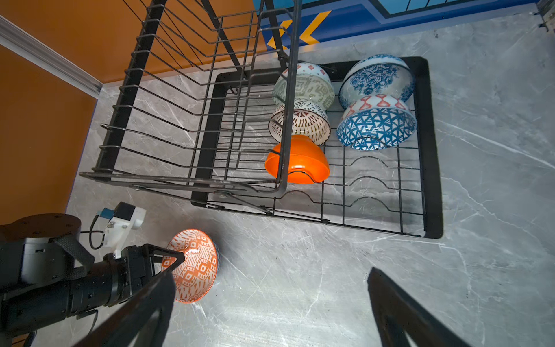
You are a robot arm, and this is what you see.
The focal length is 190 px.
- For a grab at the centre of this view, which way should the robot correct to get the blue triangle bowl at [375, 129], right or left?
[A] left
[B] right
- [B]
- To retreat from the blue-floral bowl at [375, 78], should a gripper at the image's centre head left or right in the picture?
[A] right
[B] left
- [B]
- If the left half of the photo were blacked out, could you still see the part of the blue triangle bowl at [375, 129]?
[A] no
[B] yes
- [B]
